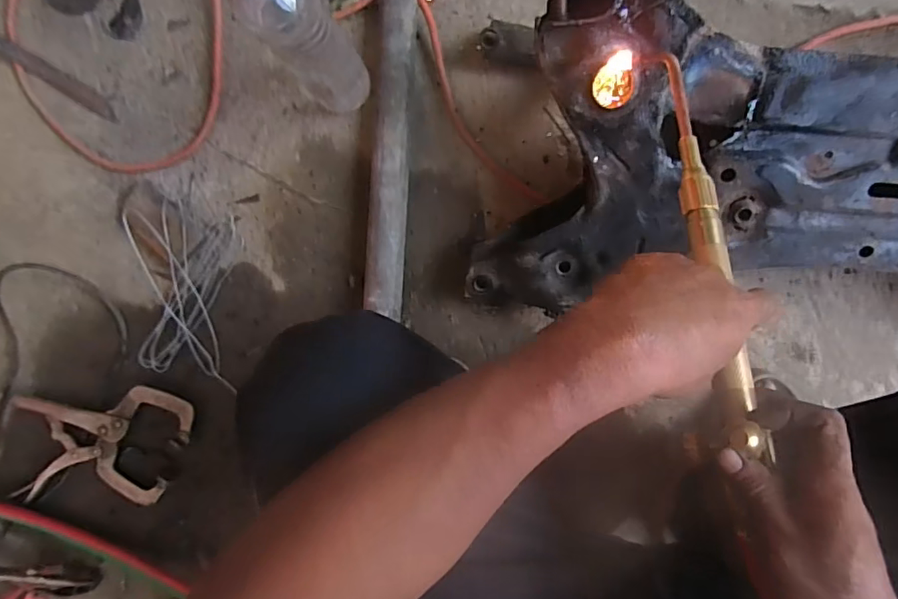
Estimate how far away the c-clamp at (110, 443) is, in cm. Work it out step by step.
Endpoints: (15, 408), (175, 395)
True size ≈ 21.8 cm
Apparent size = √((175 - 15)² + (408 - 395)²) = 161 px
Focal length ≈ 520 px
Distance from the camera = focal length · true size / apparent size = 520 · 21.8 / 161 = 70.4 cm
